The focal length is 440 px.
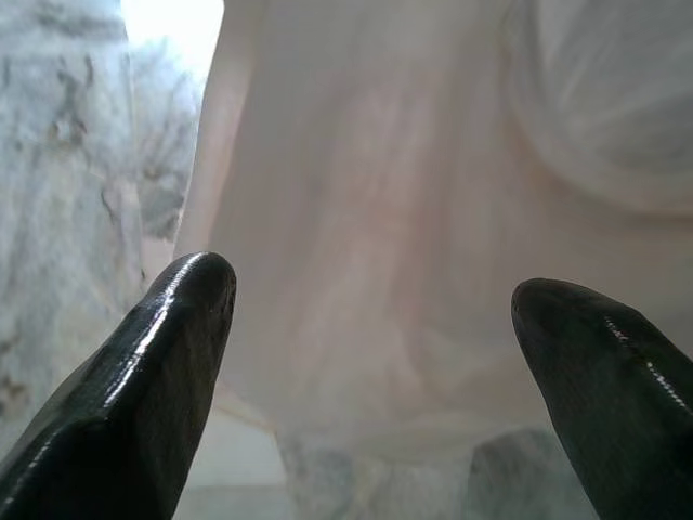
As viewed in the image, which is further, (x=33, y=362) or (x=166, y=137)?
(x=166, y=137)

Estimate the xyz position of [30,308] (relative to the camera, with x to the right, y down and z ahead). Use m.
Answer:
(-0.511, 0.077, 0.694)

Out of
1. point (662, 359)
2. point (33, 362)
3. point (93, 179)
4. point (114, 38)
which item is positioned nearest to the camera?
point (662, 359)

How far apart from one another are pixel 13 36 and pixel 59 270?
57.9cm

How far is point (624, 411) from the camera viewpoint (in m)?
0.07

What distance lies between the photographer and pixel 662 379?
61mm

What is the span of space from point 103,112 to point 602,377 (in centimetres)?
103.3

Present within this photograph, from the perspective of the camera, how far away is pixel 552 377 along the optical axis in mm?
85

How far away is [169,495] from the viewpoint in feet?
0.22

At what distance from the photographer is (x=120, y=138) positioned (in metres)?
0.87

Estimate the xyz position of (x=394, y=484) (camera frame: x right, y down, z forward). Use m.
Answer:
(0.068, 0.350, 0.682)

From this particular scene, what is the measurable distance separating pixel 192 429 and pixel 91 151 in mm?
930

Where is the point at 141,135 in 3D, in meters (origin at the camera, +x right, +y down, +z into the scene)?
(-0.422, -0.250, 0.878)

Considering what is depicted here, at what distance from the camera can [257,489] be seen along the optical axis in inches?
25.25

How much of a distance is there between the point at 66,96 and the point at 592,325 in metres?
1.08

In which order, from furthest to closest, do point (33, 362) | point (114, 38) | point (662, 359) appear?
point (114, 38), point (33, 362), point (662, 359)

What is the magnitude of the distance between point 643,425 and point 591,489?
0.02 metres

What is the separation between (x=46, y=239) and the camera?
2.449 ft

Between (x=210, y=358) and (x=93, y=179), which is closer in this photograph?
(x=210, y=358)

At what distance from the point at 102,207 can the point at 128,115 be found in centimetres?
22.6

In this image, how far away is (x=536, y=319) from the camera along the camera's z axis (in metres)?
0.09

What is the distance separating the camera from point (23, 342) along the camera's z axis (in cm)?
67.1

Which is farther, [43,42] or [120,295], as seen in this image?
[43,42]
